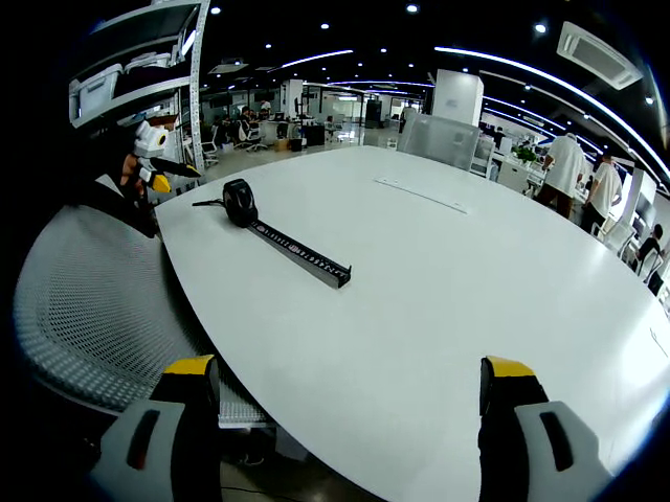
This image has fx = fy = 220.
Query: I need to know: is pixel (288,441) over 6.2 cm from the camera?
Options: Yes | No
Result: Yes
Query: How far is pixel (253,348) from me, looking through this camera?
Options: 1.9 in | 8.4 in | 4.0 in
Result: 8.4 in
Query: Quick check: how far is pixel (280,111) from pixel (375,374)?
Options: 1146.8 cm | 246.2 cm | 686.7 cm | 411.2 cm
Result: 686.7 cm
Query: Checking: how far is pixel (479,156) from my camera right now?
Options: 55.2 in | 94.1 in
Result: 94.1 in
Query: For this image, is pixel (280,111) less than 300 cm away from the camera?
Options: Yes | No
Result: No
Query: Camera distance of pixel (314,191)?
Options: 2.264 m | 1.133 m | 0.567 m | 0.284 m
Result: 0.567 m
